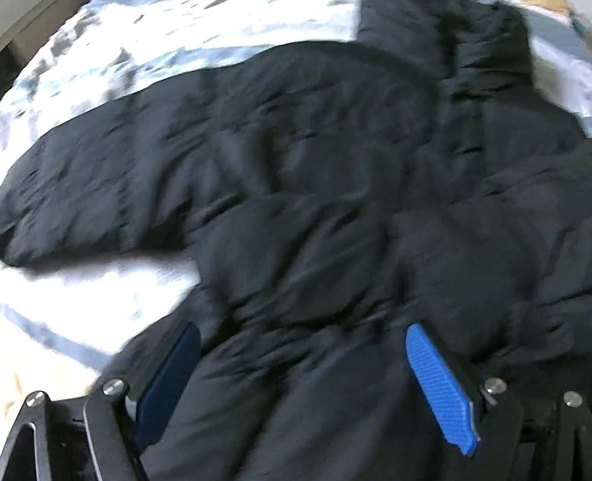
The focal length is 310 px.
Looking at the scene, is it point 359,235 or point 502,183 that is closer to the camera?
point 359,235

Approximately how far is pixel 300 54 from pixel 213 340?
0.273 m

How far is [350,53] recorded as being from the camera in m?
0.274

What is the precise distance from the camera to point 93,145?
25.4 cm

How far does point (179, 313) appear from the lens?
0.189 metres

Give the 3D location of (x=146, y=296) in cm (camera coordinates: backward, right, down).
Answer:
(-23.0, -12.5, 4.7)

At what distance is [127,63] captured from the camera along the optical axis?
1.272ft

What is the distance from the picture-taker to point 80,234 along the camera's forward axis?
220 millimetres

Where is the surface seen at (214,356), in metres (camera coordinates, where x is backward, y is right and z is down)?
(-0.171, -0.050, 0.070)

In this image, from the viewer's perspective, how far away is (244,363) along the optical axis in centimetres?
16.9

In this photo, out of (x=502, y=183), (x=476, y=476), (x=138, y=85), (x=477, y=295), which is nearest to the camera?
(x=476, y=476)

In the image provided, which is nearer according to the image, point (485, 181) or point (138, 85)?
point (485, 181)

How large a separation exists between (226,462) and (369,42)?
1.412ft

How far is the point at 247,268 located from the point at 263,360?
0.056 metres

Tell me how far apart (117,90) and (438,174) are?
0.435m

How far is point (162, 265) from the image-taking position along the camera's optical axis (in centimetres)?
24.1

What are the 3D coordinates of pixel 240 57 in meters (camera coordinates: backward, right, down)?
(-0.363, -0.079, -0.251)

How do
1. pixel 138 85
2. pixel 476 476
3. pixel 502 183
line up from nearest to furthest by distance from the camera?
pixel 476 476 → pixel 502 183 → pixel 138 85

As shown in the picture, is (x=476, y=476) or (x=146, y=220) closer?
(x=476, y=476)

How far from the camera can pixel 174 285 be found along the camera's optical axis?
233 mm

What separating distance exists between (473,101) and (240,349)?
317 mm

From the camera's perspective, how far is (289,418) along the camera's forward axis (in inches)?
5.77

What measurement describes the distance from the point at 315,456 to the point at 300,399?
0.034 m
